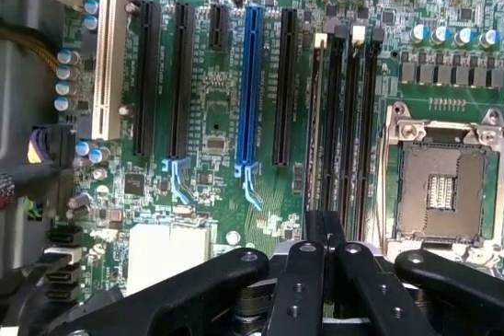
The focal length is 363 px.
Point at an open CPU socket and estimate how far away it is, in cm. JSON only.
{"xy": [442, 186], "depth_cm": 21.3}
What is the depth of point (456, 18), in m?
0.213
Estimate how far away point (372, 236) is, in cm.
21.3
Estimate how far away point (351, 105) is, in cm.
21.0
